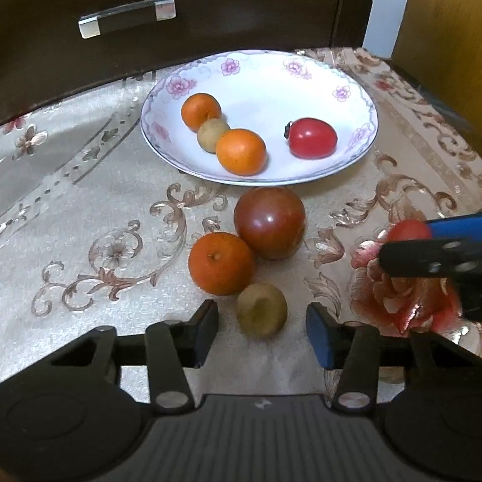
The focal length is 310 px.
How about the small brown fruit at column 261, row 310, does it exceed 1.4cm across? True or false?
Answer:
true
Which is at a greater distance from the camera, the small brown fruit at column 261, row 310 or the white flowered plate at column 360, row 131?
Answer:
the white flowered plate
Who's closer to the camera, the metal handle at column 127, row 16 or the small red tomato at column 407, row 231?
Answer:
the small red tomato
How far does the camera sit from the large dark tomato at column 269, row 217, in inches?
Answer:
6.4in
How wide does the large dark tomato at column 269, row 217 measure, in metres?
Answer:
0.040m
